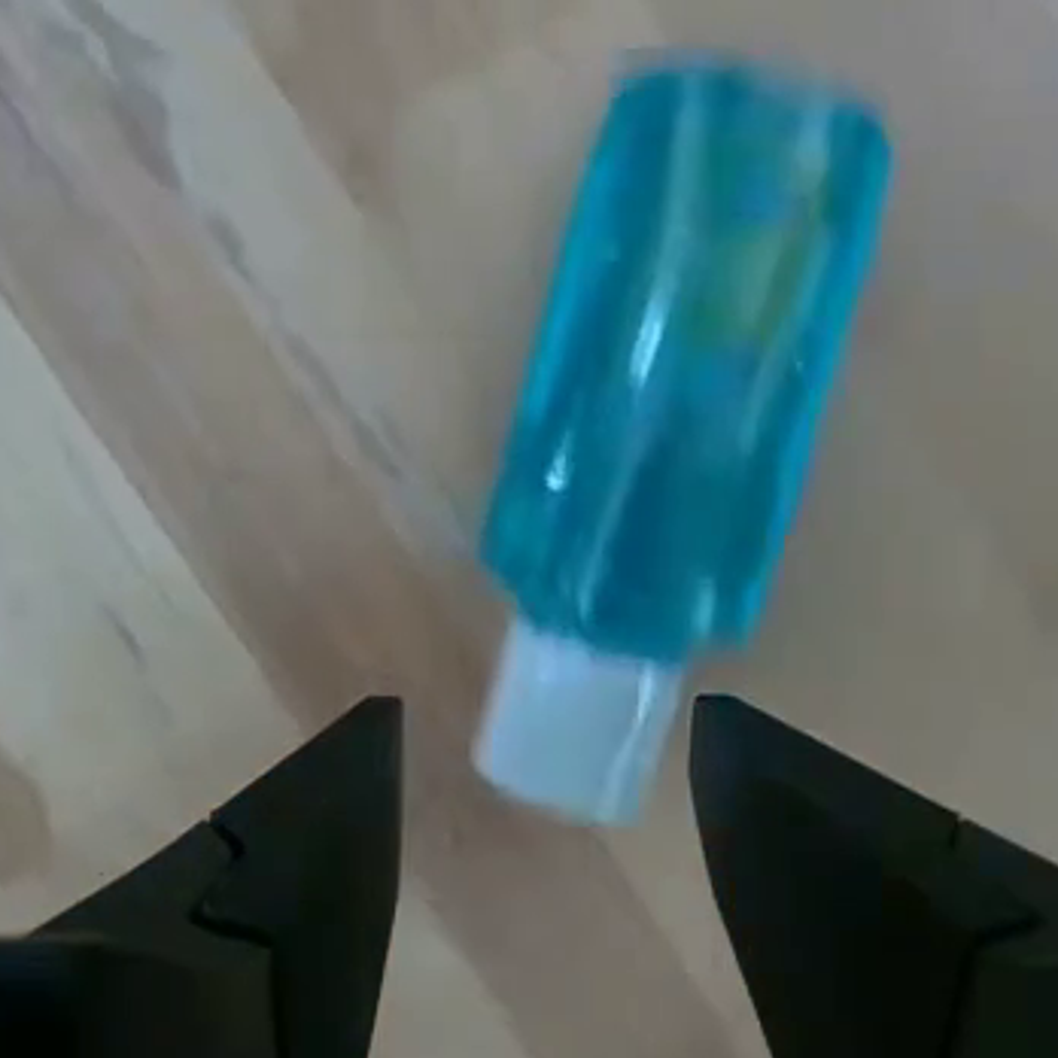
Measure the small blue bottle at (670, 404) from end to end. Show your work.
Actual span ≈ 9.1 cm
Opposite edges: (550, 810), (770, 70)
Span in pixels = sqrt((770 - 550)^2 + (810 - 70)^2) = 772 px
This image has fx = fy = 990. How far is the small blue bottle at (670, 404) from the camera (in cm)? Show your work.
Distance from the camera = focal length * actual span / span in pixels = 990 * 9.1 / 772 = 11.7 cm
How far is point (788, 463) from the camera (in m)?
0.118
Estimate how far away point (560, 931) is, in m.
0.139
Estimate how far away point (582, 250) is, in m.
0.117
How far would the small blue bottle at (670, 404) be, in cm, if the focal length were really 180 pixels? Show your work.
Distance from the camera = focal length * actual span / span in pixels = 180 * 9.1 / 772 = 2.1 cm
